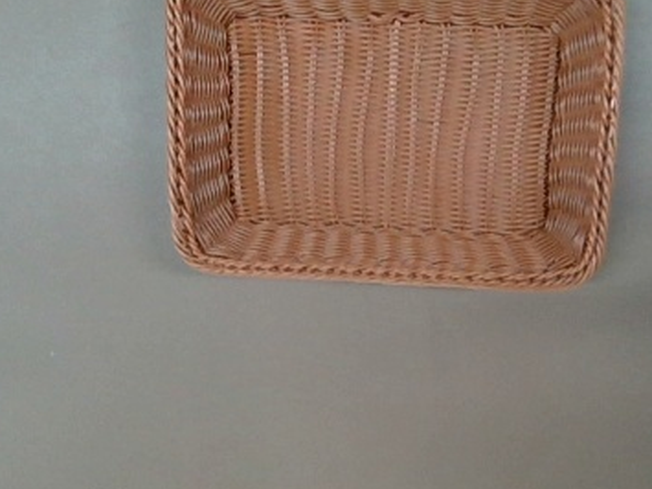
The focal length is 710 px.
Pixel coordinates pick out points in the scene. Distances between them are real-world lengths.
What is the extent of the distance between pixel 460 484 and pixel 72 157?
45.3cm

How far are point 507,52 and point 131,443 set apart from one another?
48.4 centimetres

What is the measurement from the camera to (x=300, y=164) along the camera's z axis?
616 millimetres

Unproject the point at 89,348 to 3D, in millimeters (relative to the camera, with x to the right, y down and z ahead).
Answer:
(-213, 94, 657)

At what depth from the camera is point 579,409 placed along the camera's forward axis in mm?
626

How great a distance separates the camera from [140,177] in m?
0.629

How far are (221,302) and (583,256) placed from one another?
0.312 meters

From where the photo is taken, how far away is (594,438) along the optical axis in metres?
0.629

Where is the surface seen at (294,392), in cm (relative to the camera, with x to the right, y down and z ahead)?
(-2.8, 13.5, 64.8)

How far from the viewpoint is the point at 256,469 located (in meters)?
0.662

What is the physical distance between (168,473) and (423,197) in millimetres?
349

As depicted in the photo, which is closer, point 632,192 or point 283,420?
point 632,192

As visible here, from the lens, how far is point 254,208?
2.056 ft

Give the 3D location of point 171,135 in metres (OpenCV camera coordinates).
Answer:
(-0.118, -0.084, 0.562)

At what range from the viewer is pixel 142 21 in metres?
0.609

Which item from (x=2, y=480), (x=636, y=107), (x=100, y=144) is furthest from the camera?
(x=2, y=480)

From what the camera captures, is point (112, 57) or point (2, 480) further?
point (2, 480)

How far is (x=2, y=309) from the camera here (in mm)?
658

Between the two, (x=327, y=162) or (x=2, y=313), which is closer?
(x=327, y=162)

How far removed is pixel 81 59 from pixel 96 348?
0.251 metres

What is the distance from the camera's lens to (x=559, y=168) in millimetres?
584

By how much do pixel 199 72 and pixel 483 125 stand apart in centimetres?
23.6

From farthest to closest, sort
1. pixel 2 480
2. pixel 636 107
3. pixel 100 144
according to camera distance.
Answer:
1. pixel 2 480
2. pixel 100 144
3. pixel 636 107
